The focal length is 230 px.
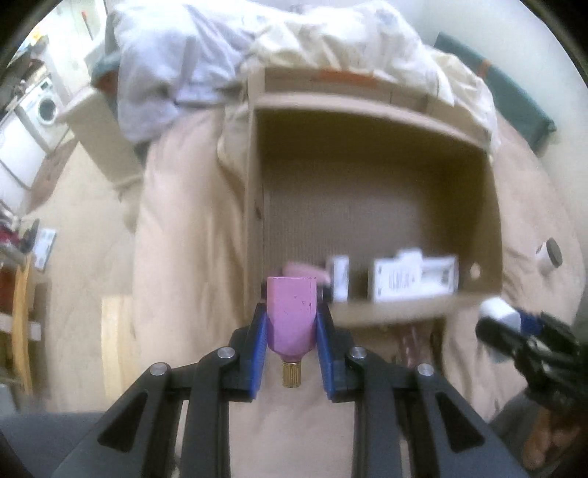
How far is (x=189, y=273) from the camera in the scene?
0.904 ft

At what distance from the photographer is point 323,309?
11.0cm

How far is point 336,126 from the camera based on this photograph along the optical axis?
0.224 metres

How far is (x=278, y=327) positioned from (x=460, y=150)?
1.040ft

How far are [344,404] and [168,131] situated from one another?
0.569 m

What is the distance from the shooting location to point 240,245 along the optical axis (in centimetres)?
29.1

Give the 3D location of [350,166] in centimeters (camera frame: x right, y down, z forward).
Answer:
(8.2, -11.8, 29.8)

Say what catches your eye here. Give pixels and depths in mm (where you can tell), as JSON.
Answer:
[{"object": "pink bottle", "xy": [290, 316], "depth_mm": 105}, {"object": "cardboard box", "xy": [254, 176]}, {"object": "bed", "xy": [183, 235], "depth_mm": 297}]

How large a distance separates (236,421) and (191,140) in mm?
469

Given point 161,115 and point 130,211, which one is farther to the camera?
point 130,211

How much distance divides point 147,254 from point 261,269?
0.588 feet

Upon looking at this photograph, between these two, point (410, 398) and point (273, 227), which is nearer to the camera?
point (410, 398)

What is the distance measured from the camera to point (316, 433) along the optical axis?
0.663 ft

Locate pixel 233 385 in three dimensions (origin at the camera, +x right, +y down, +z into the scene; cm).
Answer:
(-1.9, 4.5, 6.4)

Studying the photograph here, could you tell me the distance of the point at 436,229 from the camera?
11.64 inches

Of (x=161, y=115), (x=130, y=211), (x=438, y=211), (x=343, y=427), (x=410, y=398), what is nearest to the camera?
(x=410, y=398)

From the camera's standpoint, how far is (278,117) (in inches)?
8.21

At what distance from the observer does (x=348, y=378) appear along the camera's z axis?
0.223 ft
